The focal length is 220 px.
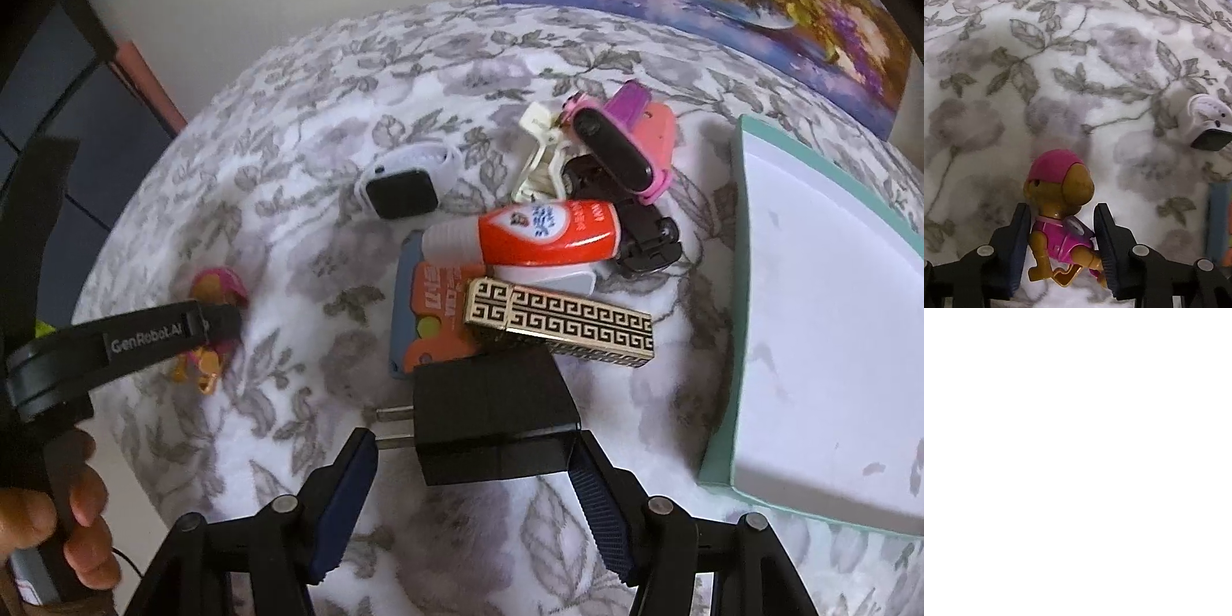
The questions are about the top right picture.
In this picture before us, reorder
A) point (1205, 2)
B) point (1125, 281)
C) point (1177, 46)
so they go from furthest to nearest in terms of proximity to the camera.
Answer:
point (1205, 2) > point (1177, 46) > point (1125, 281)

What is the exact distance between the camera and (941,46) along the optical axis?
17.5 cm

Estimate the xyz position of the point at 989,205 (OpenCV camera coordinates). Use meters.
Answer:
(-0.060, 0.035, 0.139)

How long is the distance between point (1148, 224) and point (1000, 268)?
0.112m

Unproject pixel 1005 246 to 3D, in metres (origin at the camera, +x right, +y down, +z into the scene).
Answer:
(-0.028, 0.037, 0.080)

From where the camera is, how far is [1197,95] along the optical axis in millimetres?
167

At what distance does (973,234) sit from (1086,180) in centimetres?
9.0

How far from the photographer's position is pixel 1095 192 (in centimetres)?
15.0

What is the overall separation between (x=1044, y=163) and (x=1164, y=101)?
0.429 feet

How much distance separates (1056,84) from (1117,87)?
0.050 meters

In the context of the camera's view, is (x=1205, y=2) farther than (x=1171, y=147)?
Yes

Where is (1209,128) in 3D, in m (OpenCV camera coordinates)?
(0.098, -0.019, 0.144)

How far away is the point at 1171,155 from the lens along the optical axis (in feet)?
0.543

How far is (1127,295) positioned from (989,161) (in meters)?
0.124

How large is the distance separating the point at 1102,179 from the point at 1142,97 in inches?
3.11

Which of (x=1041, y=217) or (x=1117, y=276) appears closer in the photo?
(x=1117, y=276)

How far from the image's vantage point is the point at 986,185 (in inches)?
5.62

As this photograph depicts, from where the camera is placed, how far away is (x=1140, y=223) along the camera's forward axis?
14.7 cm

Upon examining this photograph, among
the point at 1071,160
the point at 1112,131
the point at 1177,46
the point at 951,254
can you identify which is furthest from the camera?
the point at 1177,46

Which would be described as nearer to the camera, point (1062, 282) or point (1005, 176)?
point (1062, 282)

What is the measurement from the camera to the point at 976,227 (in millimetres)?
134

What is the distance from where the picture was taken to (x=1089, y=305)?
12.6 cm

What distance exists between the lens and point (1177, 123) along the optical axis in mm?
175
